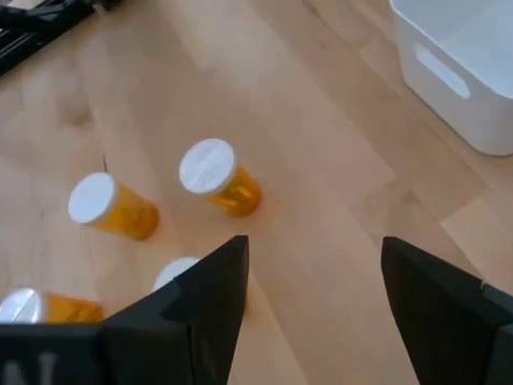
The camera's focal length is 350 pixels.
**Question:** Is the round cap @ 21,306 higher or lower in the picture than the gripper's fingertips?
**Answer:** Lower

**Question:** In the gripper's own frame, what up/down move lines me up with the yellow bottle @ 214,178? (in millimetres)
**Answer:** 26 mm down

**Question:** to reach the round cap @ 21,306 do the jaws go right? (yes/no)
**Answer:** No

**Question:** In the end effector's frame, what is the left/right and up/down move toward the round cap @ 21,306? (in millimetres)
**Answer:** 218 mm left and 123 mm down

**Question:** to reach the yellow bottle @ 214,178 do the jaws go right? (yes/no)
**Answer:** No

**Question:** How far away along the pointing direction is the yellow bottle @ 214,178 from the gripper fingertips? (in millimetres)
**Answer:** 153 mm

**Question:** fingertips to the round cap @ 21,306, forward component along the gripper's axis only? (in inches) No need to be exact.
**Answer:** 5 in

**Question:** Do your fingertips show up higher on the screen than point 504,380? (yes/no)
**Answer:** Yes

